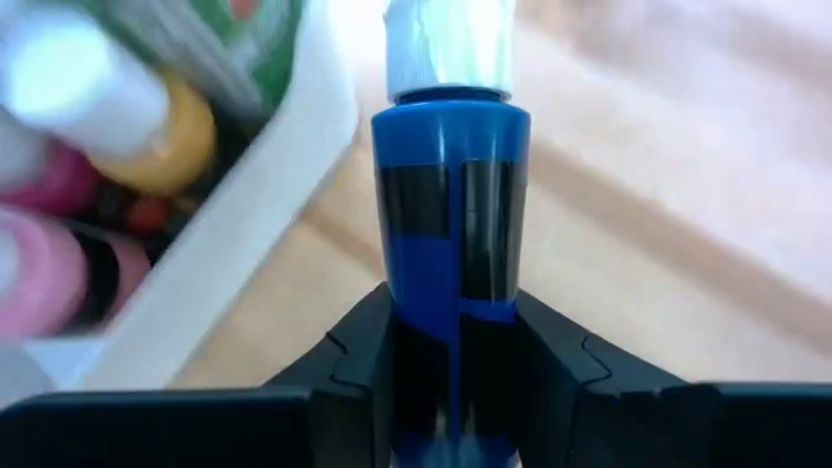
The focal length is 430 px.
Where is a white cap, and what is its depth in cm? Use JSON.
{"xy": [449, 34], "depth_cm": 7.5}
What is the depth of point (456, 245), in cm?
7.6
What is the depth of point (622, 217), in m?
0.169
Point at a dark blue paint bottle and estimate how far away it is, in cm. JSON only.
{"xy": [451, 134], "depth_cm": 7.4}
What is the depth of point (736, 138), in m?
0.170
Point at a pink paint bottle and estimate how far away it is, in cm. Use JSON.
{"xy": [73, 271], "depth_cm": 11.4}
